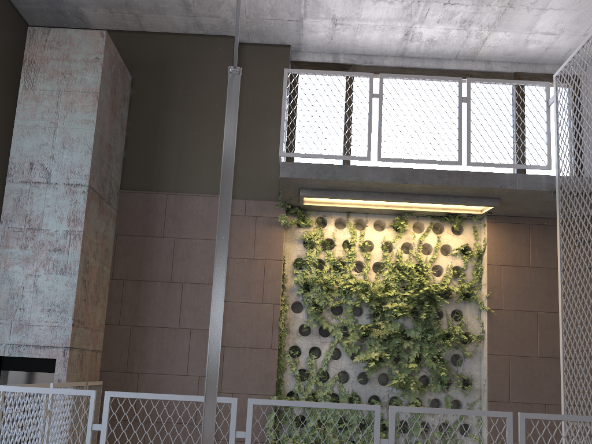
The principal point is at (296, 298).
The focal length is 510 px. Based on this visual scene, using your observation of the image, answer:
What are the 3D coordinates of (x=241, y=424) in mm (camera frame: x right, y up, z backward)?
(-584, -1363, -5475)

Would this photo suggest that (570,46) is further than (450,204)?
Yes

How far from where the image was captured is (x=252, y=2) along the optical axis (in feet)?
18.0

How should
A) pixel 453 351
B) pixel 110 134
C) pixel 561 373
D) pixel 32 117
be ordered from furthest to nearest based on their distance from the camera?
pixel 453 351 > pixel 110 134 > pixel 32 117 > pixel 561 373

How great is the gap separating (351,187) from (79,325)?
2997 millimetres

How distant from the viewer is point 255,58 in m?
6.12

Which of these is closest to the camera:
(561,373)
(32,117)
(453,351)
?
(561,373)

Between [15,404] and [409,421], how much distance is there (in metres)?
4.00

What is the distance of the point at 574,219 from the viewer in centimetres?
473

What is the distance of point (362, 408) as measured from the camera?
3.46m

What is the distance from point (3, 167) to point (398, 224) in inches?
176

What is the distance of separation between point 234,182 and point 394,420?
3543 mm

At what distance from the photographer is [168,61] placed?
5.98 metres

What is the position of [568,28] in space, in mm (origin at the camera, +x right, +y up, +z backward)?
(3017, 2992, -5622)

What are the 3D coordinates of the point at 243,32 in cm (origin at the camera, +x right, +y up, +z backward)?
(-62, 313, -597)

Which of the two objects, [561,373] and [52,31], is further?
[52,31]

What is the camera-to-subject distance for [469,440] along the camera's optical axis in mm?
5589

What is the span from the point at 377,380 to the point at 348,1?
4103mm

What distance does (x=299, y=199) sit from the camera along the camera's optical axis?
18.3 feet

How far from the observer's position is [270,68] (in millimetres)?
6098

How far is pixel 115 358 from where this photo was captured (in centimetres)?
545

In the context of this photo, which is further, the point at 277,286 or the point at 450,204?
the point at 277,286

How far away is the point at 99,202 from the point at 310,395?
9.92ft
